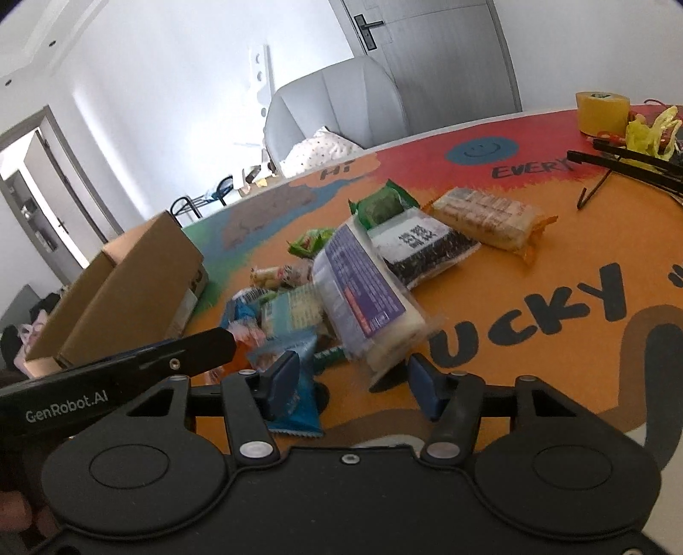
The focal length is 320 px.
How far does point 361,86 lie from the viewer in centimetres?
88.2

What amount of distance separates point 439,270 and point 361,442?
0.390 ft

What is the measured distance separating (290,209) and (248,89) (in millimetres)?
1763

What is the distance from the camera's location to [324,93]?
94.2 cm

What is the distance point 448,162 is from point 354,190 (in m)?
0.12

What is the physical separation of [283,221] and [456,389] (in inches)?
13.97

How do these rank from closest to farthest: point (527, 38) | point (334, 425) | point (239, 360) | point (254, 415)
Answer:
point (254, 415)
point (334, 425)
point (239, 360)
point (527, 38)

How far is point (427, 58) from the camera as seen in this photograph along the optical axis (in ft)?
4.79

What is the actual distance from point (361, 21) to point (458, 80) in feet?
2.17

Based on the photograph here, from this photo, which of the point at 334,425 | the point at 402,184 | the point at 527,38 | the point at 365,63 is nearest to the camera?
the point at 334,425

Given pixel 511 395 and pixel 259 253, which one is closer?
pixel 511 395

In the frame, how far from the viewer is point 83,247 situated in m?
2.47

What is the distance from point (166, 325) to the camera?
0.881 feet

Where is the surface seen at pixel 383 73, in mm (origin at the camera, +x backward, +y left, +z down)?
(-823, -98, -634)

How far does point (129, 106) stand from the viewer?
5.712 ft

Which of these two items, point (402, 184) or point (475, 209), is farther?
point (402, 184)

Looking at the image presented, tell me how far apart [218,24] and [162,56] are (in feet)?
1.63

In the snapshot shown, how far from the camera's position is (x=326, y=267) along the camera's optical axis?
219 mm

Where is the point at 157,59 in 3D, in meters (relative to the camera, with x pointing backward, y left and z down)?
(-1.506, 1.354, -1.550)

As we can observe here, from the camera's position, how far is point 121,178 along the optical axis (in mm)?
2189

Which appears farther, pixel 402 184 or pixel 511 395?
pixel 402 184

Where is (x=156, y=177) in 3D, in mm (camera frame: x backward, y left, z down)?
(-2170, 1605, -855)

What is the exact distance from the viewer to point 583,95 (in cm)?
27.1
